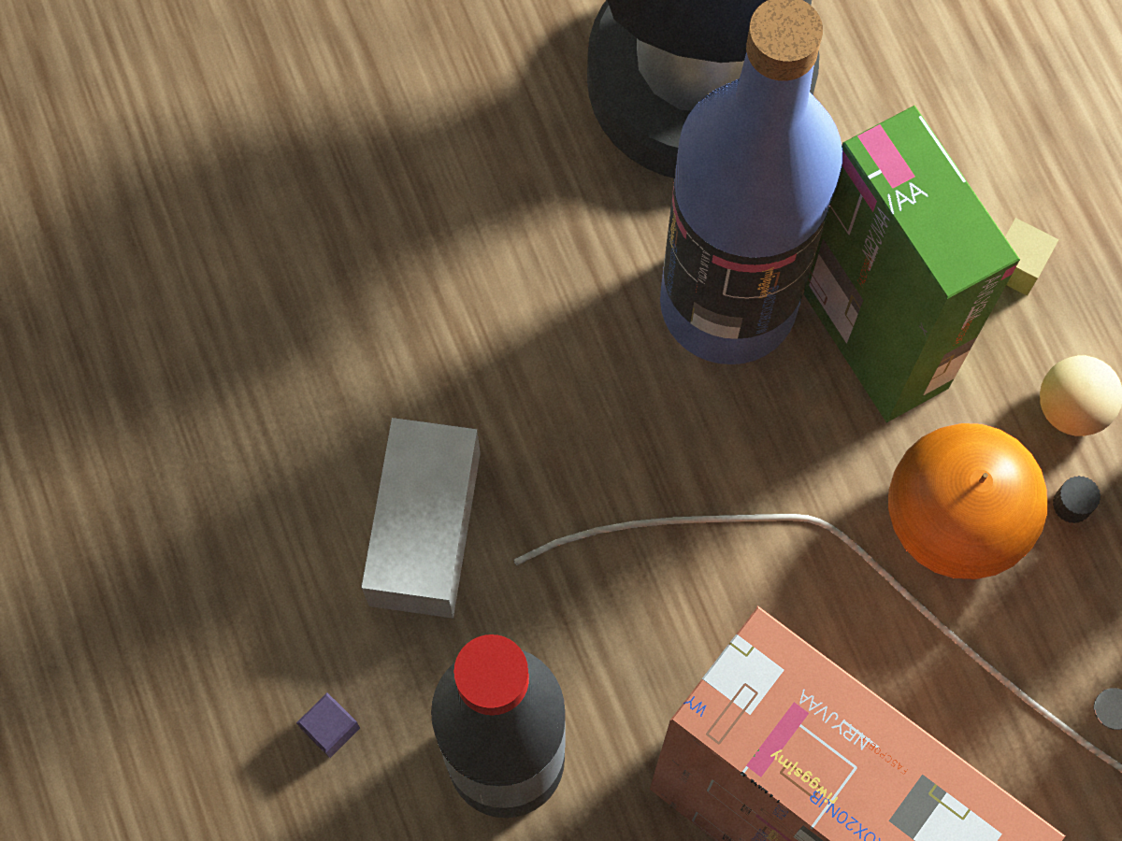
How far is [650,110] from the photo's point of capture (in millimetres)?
1113

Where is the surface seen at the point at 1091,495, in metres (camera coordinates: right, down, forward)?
(0.278, 0.039, 1.061)

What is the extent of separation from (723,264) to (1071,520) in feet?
0.816

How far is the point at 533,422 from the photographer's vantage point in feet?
3.585

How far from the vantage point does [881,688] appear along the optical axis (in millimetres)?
1047

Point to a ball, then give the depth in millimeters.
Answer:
[1081, 395], 1054 millimeters

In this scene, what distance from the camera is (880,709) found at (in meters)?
0.836

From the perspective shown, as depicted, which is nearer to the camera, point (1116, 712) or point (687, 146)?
point (687, 146)

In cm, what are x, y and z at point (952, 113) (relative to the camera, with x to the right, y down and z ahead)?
(22.3, -17.5, 115.1)

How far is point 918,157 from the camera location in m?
0.941

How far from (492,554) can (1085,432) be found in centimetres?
31.9

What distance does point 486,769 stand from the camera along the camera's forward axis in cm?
89.0

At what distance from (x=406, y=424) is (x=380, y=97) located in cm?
21.6

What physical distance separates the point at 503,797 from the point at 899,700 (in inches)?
8.83

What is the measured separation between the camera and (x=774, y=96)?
855mm

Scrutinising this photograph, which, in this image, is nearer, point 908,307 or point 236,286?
point 908,307

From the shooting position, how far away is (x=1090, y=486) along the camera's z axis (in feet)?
3.486

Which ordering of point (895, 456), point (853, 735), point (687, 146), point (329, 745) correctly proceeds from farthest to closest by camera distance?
point (895, 456), point (329, 745), point (687, 146), point (853, 735)
